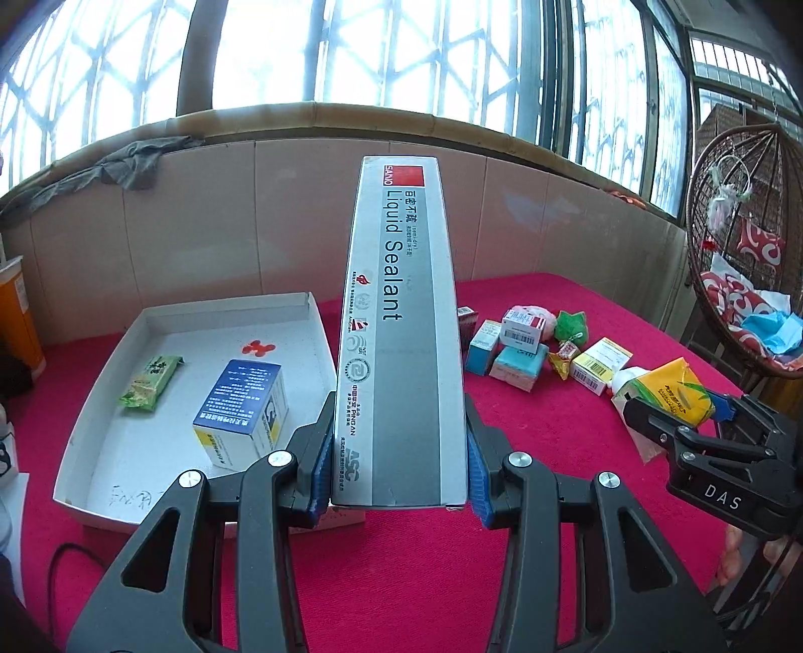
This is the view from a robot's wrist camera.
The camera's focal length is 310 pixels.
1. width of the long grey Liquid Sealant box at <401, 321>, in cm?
4.1 centimetres
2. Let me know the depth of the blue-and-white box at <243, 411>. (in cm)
19.2 centimetres
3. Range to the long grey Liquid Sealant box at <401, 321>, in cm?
11.0 centimetres
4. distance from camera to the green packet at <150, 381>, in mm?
244 millimetres
